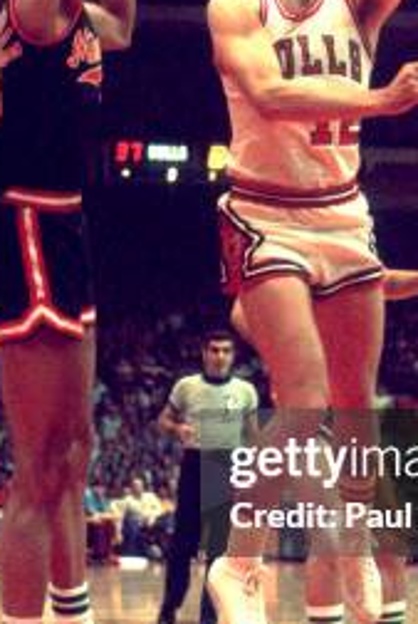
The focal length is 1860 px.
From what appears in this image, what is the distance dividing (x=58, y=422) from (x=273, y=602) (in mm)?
9050

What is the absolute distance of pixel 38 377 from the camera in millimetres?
4806

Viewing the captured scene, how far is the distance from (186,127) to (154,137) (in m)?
0.98

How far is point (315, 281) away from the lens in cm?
584

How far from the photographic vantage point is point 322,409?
5.57 metres

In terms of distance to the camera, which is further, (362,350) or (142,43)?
(142,43)

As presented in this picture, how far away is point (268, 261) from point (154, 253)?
28089 millimetres

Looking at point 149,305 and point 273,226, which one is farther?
point 149,305

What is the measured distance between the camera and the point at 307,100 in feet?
17.9

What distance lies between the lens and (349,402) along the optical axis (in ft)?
19.9

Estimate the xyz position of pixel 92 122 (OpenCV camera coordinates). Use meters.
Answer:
(-0.31, -0.51, 5.01)

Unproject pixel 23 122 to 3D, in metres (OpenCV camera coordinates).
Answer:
(-0.49, -0.50, 4.90)

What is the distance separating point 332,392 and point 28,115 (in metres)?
1.69

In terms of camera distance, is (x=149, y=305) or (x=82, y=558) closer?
(x=82, y=558)

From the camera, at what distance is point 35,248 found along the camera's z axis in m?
4.85

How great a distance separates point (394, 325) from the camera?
3369cm

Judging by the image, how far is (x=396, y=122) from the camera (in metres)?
33.5

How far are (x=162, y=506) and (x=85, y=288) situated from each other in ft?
59.4

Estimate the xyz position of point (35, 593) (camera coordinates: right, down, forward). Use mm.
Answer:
(-437, 711, 4779)

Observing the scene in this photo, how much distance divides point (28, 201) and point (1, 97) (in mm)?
295

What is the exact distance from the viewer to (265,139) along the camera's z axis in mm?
5848
